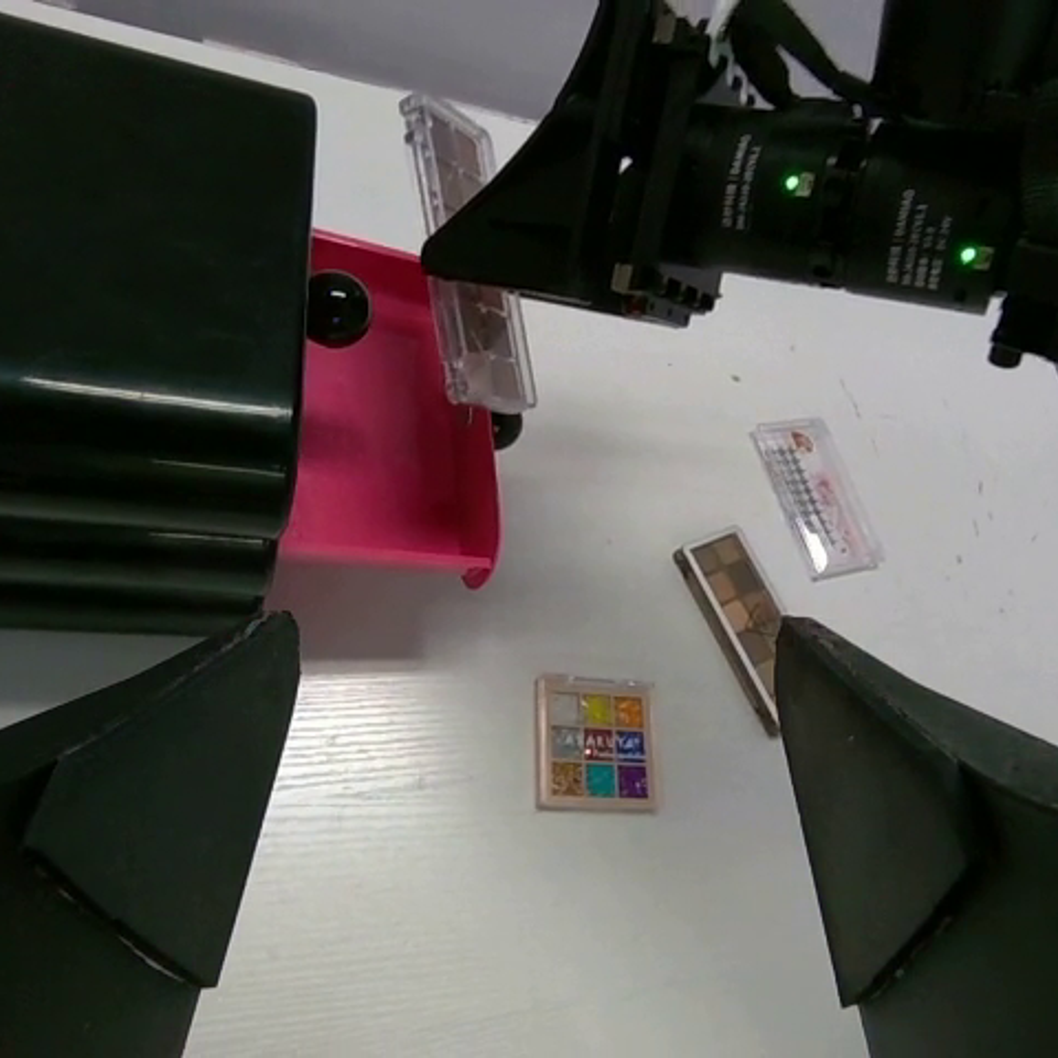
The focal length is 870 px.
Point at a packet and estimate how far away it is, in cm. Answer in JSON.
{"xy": [821, 497], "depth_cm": 62.7}
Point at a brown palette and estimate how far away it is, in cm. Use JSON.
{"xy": [735, 624], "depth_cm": 54.3}
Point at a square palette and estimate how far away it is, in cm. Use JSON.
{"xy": [596, 743], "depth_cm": 47.4}
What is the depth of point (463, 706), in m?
0.459
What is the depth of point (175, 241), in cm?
29.2
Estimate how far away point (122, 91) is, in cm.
30.8
